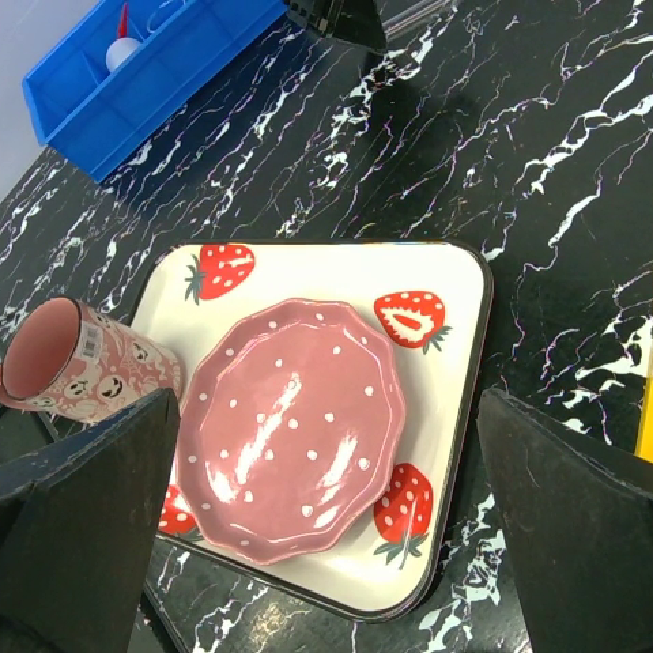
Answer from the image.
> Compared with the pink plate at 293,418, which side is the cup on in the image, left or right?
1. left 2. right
1. left
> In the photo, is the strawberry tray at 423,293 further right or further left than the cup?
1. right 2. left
1. right
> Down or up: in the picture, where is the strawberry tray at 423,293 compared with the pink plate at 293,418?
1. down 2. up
2. up
